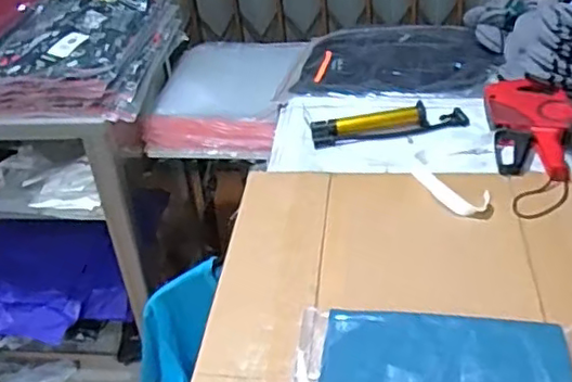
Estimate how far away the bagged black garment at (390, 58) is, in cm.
123.6
